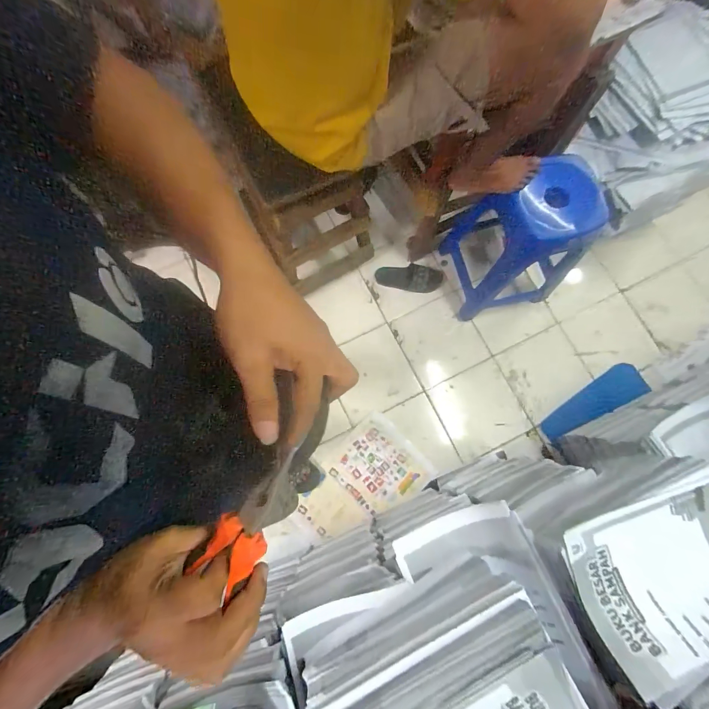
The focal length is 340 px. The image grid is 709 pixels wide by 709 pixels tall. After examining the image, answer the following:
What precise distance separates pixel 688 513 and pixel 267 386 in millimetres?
750

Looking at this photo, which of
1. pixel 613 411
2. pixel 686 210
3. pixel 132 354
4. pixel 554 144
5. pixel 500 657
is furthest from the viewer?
pixel 686 210

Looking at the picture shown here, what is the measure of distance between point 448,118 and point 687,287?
1.40 m

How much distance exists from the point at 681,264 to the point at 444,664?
1.70 metres

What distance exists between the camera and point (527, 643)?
0.40 metres

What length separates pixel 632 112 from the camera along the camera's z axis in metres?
1.06

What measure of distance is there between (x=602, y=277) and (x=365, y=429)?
112.0 centimetres

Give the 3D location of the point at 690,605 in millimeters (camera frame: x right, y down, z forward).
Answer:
(517, 385, 528)

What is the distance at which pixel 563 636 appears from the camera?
1.754 ft

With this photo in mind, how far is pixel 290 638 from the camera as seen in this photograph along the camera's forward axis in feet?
1.85

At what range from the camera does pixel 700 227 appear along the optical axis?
1.38 meters

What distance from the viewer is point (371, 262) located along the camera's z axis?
4.414 feet

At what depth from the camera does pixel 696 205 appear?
4.537 feet

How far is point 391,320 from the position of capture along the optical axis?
4.388 feet

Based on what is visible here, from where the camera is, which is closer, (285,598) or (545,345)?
(285,598)

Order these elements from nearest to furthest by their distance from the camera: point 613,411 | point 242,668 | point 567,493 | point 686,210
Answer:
1. point 242,668
2. point 567,493
3. point 613,411
4. point 686,210

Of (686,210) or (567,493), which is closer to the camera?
(567,493)

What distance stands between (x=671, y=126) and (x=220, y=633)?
5.178ft

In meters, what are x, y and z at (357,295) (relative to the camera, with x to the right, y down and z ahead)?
(0.011, -0.231, 1.339)

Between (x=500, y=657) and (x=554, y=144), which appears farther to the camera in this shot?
(x=554, y=144)

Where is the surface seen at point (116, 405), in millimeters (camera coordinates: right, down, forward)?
(-152, 33, 219)

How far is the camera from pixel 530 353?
1312 mm

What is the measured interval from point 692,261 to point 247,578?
1897 mm
